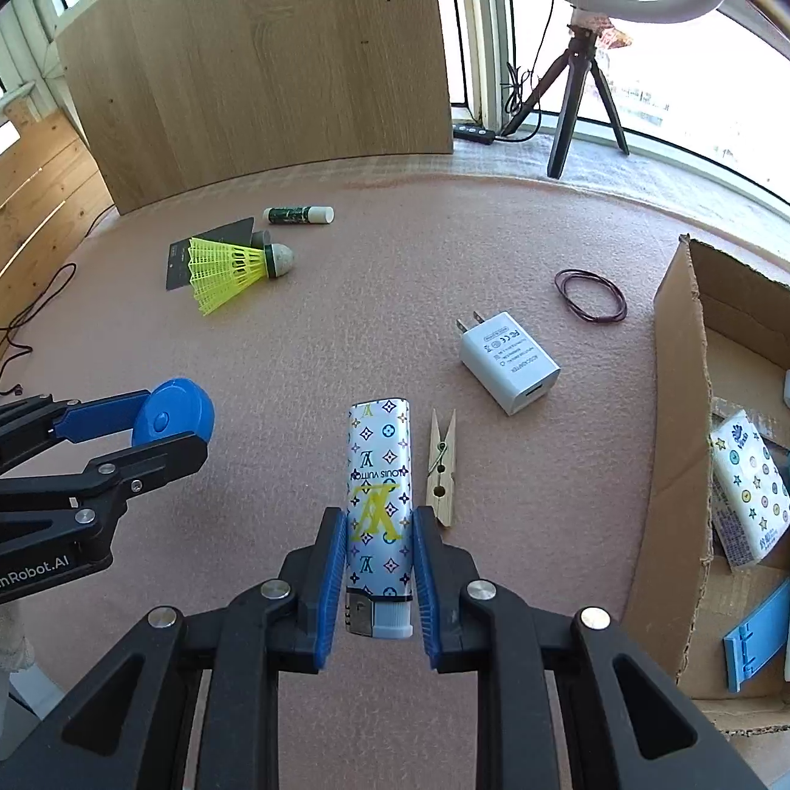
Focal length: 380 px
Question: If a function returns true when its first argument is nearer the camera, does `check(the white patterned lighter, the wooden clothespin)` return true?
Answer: yes

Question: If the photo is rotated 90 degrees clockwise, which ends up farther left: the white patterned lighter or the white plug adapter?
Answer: the white patterned lighter

